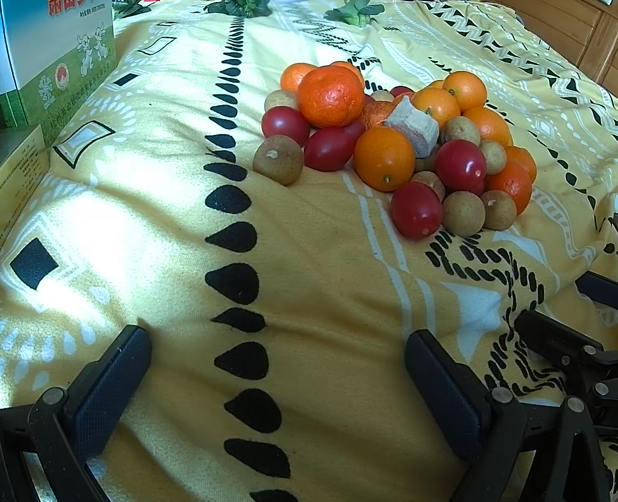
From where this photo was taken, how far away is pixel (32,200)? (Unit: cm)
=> About 10.4 cm.
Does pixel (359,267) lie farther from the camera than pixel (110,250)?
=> Yes.
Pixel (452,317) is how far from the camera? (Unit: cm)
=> About 10.9 cm.
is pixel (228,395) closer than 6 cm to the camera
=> No.
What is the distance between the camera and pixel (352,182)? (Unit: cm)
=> About 15.9 cm.
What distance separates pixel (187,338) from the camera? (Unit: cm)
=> About 8.6 cm.
